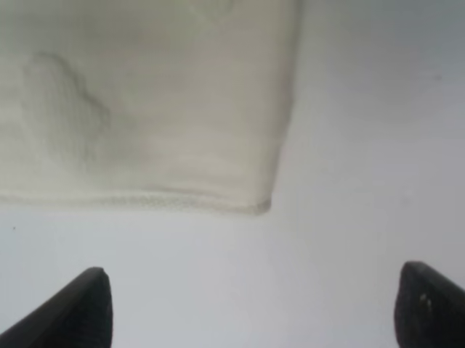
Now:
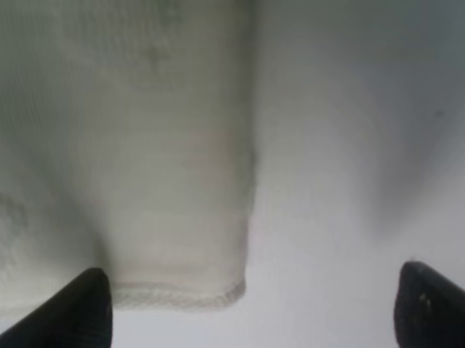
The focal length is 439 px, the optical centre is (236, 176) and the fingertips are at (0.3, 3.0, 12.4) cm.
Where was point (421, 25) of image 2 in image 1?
out of view
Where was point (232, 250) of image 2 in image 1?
[265, 168]
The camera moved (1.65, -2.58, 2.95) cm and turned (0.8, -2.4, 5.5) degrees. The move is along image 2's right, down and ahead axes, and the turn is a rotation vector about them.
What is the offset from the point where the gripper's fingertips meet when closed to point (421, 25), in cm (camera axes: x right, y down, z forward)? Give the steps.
In image 1: out of view, so can't triangulate
Depth by eye ≈ 10.8 cm
Right of the camera = (x − centre x) × depth / focal length = (421 − 236) × 10.8 / 439 = 4.6 cm
Down from the camera = (y − centre y) × depth / focal length = (25 − 176) × 10.8 / 439 = -3.7 cm
Offset = (right, down, depth) − fingertips = (4.6, -3.7, 10.8) − (0.3, 3.0, 12.4) = (4.3, -6.7, -1.6) cm
Between the fingers? no
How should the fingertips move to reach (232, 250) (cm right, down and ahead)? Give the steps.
In image 1: (265, 168)
Lens distortion: small
Corrected for the turn = (265, 168) rotated by (-0.8, 2.4, -5.5) degrees = (283, 170)
Parallax in y = 170 − 250 = -80 px
Pixels from centre = 170 − 176 = -6 px
Depth = (focal length × move down − pixels from centre × move ahead) / parallax = (439 × (-2.58) − (-6) × 2.95) / (-80) = (-1132.62 − (-17.7)) / (-80) = -1114.92 / (-80) = 13.9 cm
Right of the camera = (x − centre x) × depth / focal length = (232 − 236) × 13.9 / 439 = -0.1 cm
Down from the camera = (y − centre y) × depth / focal length = (250 − 176) × 13.9 / 439 = 2.3 cm
Offset = (right, down, depth) − fingertips = (-0.1, 2.3, 13.9) − (0.3, 3.0, 12.4) = (-0.4, -0.7, 1.5) cm
Between the fingers? no
